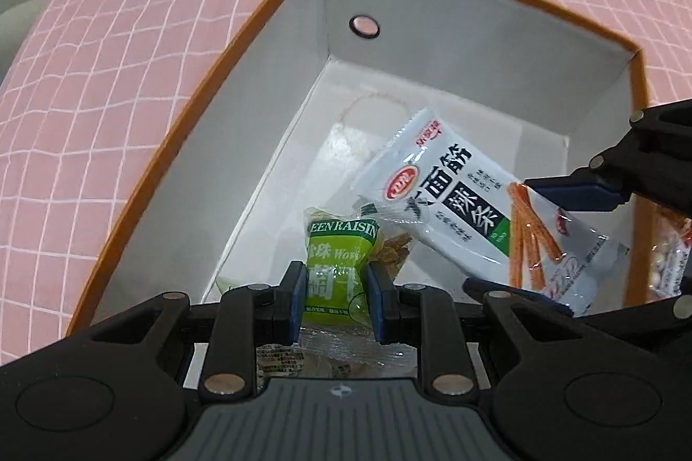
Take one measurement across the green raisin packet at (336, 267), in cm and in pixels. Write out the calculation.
True span ≈ 4.2 cm
Edges: (330, 325), (343, 217)
Span in pixels = √((343 - 330)² + (325 - 217)²) = 109 px
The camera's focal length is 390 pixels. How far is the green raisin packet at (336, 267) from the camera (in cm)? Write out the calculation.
Distance from the camera = focal length · true span / span in pixels = 390 · 4.2 / 109 = 15.0 cm
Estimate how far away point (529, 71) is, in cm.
23.1
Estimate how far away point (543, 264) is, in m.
0.149
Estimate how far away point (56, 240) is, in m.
0.246
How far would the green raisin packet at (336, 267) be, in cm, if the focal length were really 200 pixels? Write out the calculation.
Distance from the camera = focal length · true span / span in pixels = 200 · 4.2 / 109 = 7.7 cm
